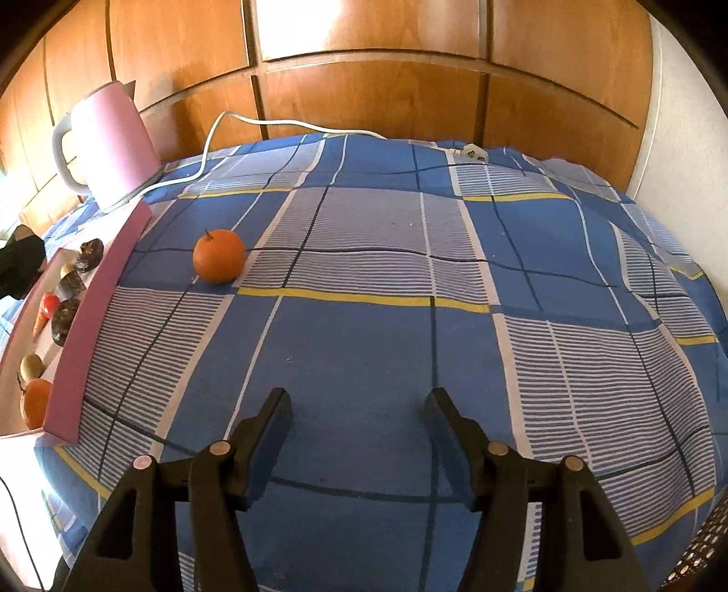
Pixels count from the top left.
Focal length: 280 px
1. i need the depth for the spot at pixel column 135, row 423
Depth: 10.9 centimeters.
2. How far from the camera would you say the spot at pixel column 495, row 495 is?
About 5.3 centimeters.
3. Which is farther from the spot the photo was taken from, the spot at pixel column 369, row 143 or the spot at pixel column 350, row 456?
It would be the spot at pixel column 369, row 143.
4. distance the spot at pixel column 369, row 143 and the spot at pixel column 321, row 404
Looks like 33.3 centimeters.
5. Which object, the spot at pixel column 482, row 417 or the spot at pixel column 566, row 349, has more distance to the camera?
The spot at pixel column 566, row 349, I'd say.
6. Please give distance of the spot at pixel column 566, row 349 from the spot at pixel column 482, row 417.
Roughly 7.8 centimeters in a straight line.
